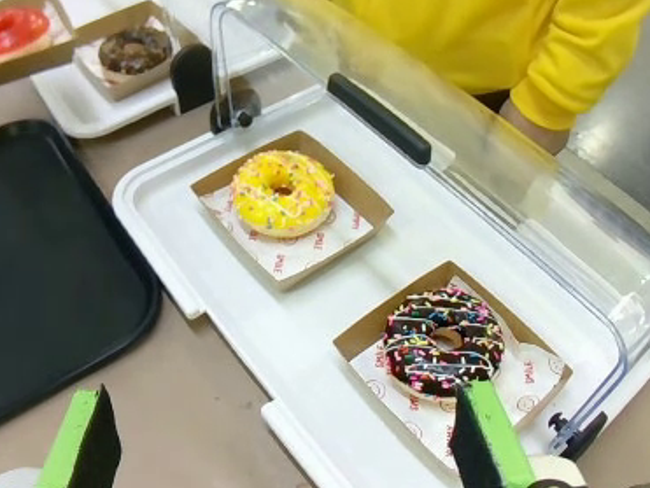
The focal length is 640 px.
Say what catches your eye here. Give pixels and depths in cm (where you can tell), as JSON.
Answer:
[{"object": "chocolate donut", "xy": [134, 49], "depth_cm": 75.6}, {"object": "held donut", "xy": [2, 30]}]

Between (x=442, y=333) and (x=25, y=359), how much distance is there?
360 mm

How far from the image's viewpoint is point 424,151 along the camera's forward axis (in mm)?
389

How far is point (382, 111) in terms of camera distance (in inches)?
15.95

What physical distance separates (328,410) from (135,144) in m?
0.384

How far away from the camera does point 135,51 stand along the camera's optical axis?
0.752m

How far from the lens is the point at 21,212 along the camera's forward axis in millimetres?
622

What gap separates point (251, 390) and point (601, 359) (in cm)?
28.5

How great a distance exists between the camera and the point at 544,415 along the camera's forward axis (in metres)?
0.457

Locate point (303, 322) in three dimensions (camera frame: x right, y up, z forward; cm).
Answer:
(-1.7, -6.6, 53.2)

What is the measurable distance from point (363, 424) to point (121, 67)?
0.519m

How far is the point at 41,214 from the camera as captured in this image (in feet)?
2.036

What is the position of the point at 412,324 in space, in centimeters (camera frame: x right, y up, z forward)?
(6.9, -6.4, 49.6)

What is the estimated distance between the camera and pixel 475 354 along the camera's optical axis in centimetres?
47.0

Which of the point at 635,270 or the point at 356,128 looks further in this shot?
the point at 356,128

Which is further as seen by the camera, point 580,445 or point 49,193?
point 49,193

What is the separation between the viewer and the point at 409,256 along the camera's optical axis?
564mm
